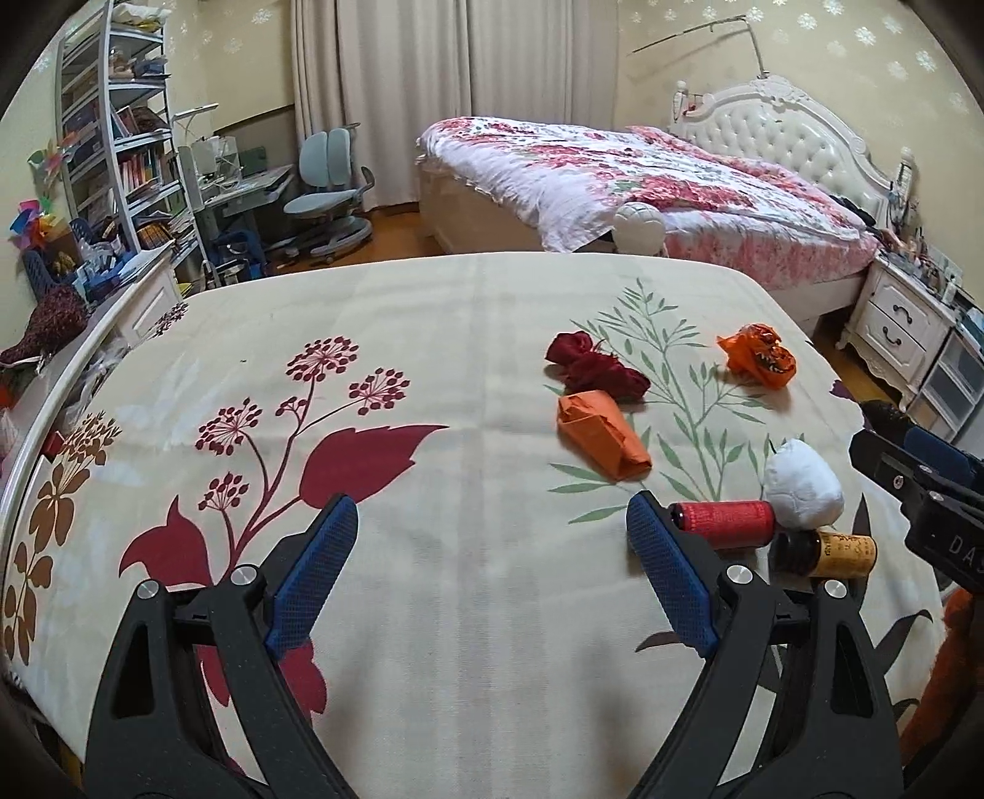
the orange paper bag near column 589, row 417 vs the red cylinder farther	The orange paper bag
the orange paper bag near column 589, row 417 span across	2.7 cm
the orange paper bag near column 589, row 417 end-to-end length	5.2 cm
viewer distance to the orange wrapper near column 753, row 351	21.5 cm
